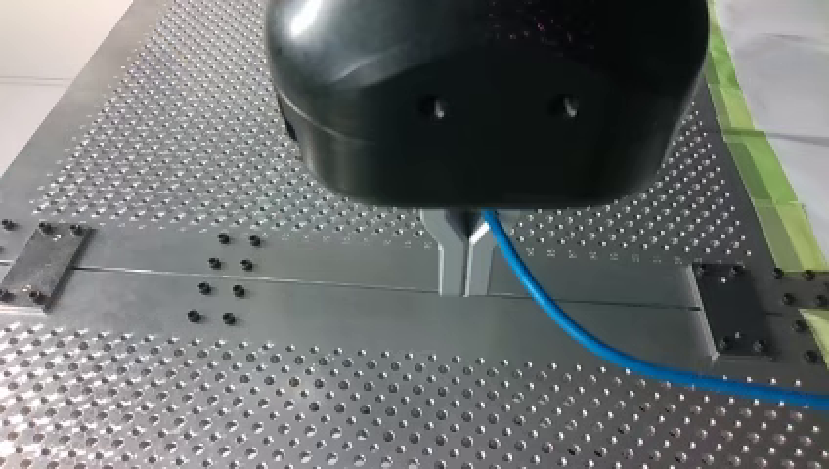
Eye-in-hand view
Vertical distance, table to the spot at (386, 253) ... 0.00 metres
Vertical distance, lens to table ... 0.44 metres
